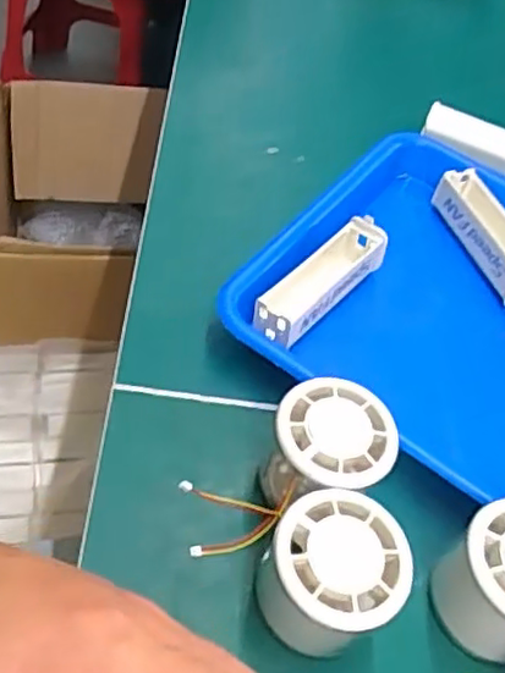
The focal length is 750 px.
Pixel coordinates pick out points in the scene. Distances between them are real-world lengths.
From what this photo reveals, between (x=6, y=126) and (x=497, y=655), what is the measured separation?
0.956 metres

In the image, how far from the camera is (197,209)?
52.7 cm

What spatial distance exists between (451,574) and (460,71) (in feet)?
1.459

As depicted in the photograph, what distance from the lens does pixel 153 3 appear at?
1.372 m

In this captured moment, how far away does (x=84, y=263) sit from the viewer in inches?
34.25

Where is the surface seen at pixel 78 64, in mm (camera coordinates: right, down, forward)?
(-408, -641, 1695)

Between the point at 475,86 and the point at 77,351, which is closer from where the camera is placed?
the point at 475,86

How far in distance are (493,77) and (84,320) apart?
0.548 metres

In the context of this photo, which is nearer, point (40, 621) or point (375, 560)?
point (40, 621)

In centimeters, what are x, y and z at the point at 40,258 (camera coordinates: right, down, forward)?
(-24.6, -9.2, 85.5)

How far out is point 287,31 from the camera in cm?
67.4

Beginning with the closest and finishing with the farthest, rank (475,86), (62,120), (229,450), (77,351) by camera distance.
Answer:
(229,450) < (475,86) < (77,351) < (62,120)

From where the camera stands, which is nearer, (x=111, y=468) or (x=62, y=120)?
(x=111, y=468)

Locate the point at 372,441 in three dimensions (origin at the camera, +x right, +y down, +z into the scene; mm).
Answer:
(55, 48, 361)

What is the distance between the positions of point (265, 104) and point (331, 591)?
0.403 metres

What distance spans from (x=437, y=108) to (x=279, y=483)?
1.140 ft

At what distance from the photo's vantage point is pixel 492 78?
65.1 cm

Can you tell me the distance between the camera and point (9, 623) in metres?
0.211

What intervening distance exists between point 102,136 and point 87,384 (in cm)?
40.1

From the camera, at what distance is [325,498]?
339 mm

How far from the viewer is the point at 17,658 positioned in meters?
0.205

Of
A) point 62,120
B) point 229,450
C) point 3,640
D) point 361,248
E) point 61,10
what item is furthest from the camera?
point 61,10

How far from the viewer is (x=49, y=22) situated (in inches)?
60.91
